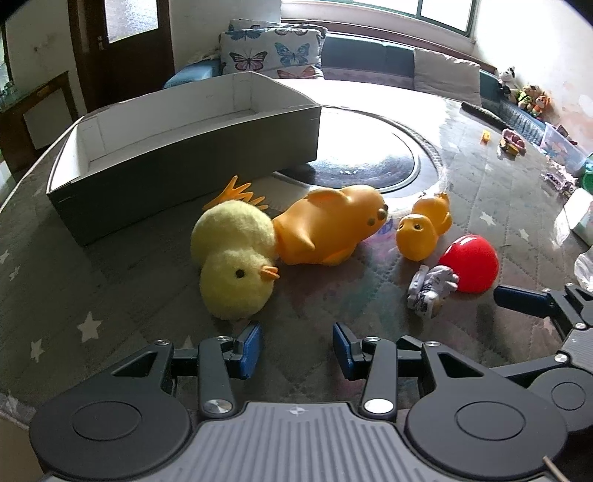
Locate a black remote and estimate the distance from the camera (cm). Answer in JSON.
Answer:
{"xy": [486, 115], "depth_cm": 55.2}

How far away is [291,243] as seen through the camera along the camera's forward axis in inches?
7.35

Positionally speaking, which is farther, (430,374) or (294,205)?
(294,205)

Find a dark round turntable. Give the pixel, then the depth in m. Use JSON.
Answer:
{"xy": [363, 159], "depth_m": 0.323}

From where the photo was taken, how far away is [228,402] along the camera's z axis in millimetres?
63

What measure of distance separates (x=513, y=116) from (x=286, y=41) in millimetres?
1902

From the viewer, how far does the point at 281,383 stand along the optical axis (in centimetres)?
15.9

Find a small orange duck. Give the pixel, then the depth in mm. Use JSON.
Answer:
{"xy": [423, 234], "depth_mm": 203}

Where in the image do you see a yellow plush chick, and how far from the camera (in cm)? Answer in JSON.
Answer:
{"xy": [234, 260], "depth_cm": 16.2}

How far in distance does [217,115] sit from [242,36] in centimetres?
143.2

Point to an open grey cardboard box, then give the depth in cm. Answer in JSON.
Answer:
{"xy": [193, 174], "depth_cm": 23.6}

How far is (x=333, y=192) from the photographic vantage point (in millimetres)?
198

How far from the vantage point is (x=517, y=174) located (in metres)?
0.368

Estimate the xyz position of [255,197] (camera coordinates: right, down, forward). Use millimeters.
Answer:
(-42, -63, 263)

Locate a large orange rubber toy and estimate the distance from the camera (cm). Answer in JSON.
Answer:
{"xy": [330, 230], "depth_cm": 19.5}

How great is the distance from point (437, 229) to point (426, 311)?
80 millimetres

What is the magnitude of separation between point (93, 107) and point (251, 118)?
250.9 centimetres

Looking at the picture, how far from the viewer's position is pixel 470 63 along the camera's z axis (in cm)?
144.6

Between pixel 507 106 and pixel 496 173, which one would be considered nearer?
pixel 496 173

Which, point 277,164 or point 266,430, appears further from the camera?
point 277,164

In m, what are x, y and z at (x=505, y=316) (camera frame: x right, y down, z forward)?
(0.184, 0.048, 0.192)

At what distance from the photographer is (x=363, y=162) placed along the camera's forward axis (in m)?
0.320

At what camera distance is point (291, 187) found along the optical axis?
276mm
